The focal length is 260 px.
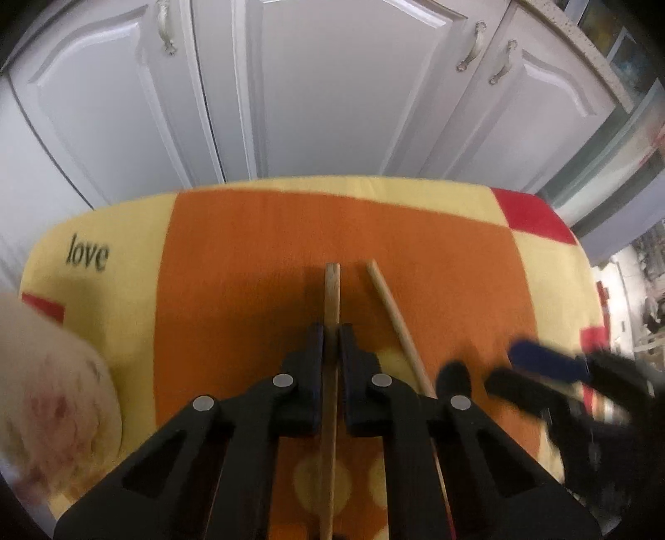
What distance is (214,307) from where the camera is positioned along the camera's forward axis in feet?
0.42

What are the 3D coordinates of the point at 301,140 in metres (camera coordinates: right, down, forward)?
(-0.052, -0.252, 0.445)

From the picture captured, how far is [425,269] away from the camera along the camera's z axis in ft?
0.50

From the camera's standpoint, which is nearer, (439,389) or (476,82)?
(439,389)

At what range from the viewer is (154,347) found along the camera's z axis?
0.11 meters

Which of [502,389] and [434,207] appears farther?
[434,207]

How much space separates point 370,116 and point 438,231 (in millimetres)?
344

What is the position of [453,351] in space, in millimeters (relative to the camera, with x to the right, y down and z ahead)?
(74, 47, 134)

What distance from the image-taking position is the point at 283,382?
7.9 centimetres

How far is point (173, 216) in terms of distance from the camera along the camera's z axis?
143 mm

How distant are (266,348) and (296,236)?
6.6 cm

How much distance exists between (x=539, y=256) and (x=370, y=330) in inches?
7.00

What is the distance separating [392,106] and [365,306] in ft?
1.31

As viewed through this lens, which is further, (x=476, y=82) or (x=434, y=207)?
(x=476, y=82)

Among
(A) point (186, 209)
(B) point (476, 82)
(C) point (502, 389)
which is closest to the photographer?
(C) point (502, 389)

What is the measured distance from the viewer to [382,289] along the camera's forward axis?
0.14m

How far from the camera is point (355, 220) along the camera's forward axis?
157 mm

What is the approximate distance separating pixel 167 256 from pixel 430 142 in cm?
51.7

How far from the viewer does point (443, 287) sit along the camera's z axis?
0.15 metres

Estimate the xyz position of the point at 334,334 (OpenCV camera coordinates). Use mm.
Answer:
(3, 30, 122)

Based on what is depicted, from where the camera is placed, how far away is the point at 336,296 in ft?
0.43

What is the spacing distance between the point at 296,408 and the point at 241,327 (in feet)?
0.22

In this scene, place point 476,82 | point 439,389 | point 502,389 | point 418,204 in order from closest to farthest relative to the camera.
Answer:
point 502,389
point 439,389
point 418,204
point 476,82
